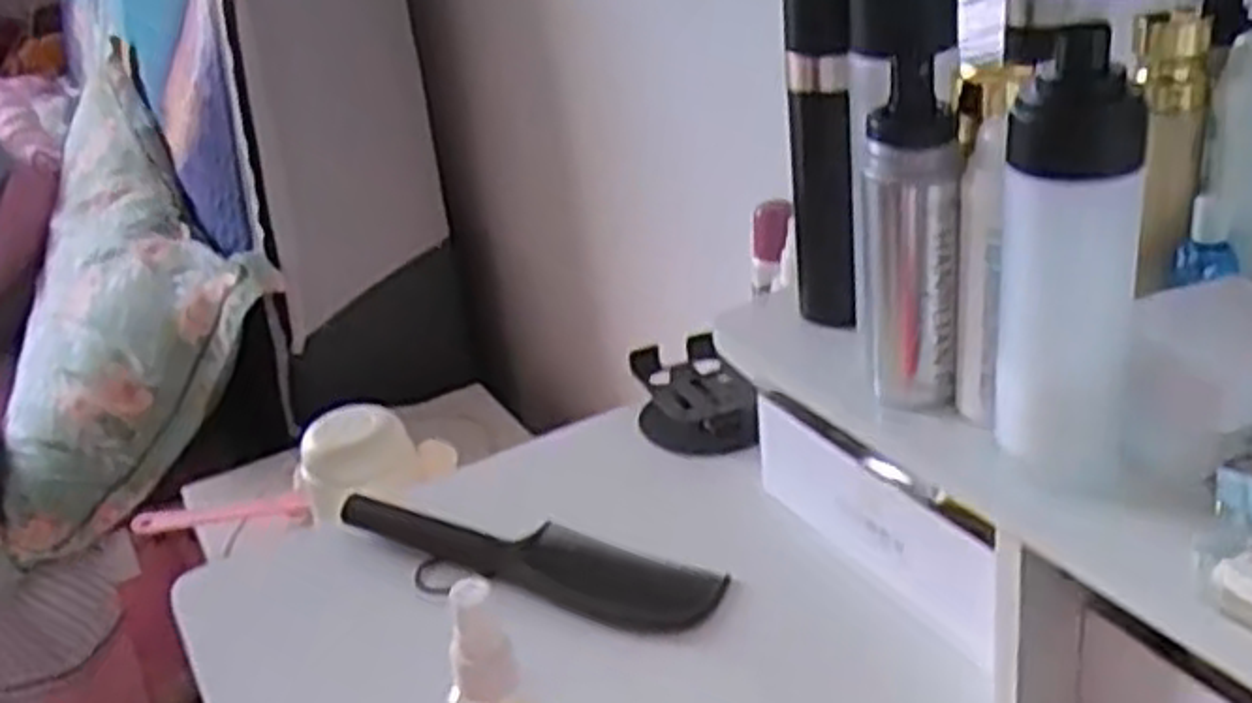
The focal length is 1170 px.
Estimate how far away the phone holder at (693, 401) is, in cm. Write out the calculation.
Edges: (638, 414), (757, 414)
True span ~ 7.0 cm
Apparent span = 757 - 638 = 119 px
Distance from the camera = focal length * true span / apparent span = 1170 * 7.0 / 119 = 68.8 cm
